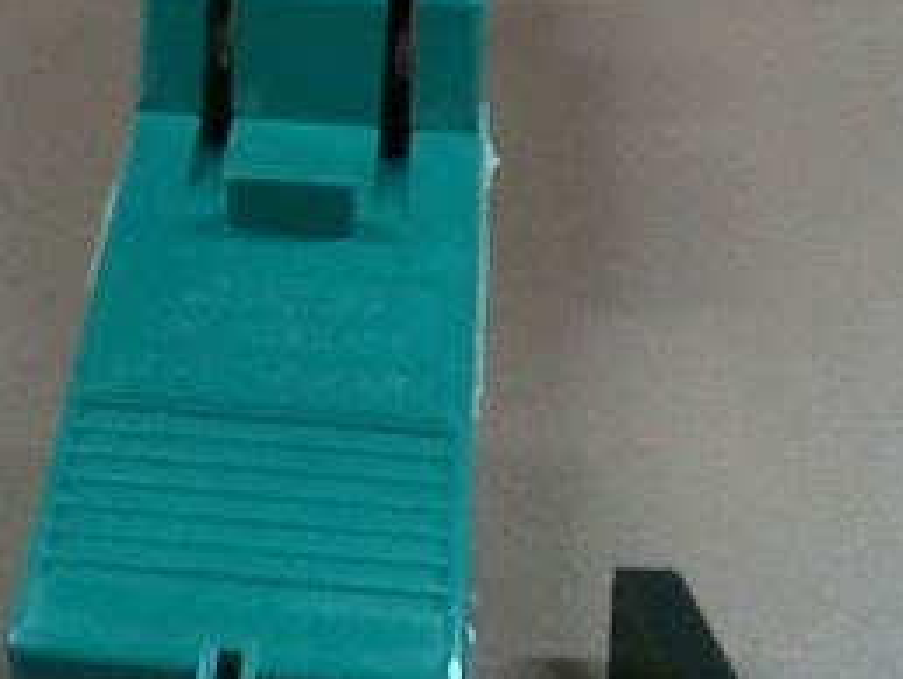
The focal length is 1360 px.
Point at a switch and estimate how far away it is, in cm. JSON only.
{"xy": [278, 337], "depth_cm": 14.5}
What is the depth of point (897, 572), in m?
0.160
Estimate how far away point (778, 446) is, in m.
0.171
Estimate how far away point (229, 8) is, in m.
0.169
